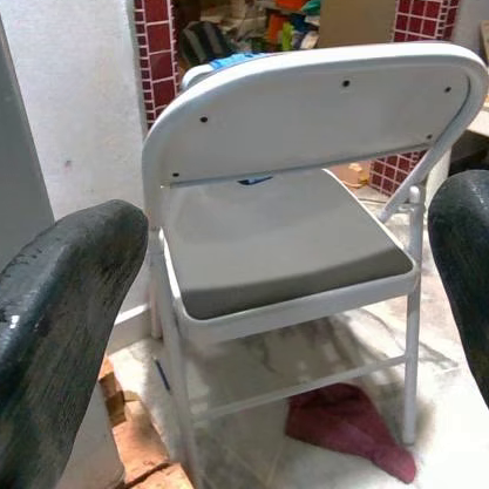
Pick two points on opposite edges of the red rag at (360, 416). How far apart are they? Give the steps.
Physical size ≈ 11.9 cm
Edges: (346, 452), (368, 398)
Size in the image = sqrt((368 - 346)^2 + (452 - 398)^2) = 58 px
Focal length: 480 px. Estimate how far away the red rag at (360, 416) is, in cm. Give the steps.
Distance = focal length * physical size / size in the image = 480 * 11.9 / 58 = 98.5 cm
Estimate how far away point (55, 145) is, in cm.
82.5
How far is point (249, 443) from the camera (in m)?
0.905
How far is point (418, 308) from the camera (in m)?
0.809
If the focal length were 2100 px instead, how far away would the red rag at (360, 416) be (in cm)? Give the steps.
Distance = focal length * physical size / size in the image = 2100 * 11.9 / 58 = 430.9 cm
